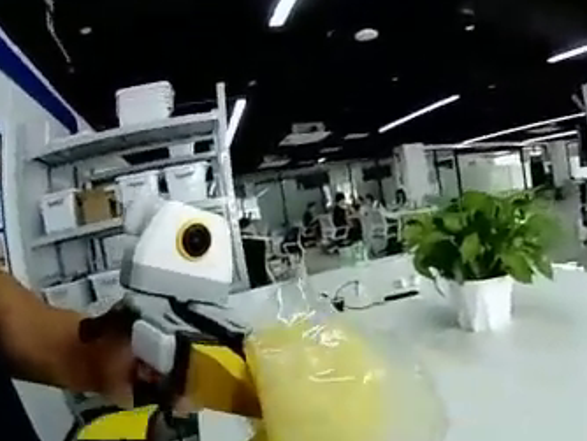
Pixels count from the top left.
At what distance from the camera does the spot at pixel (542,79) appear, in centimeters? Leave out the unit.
414.4
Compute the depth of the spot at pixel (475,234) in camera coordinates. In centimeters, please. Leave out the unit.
66.5
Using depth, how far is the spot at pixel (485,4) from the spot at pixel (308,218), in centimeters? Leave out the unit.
402.8
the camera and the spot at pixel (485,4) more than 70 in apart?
yes
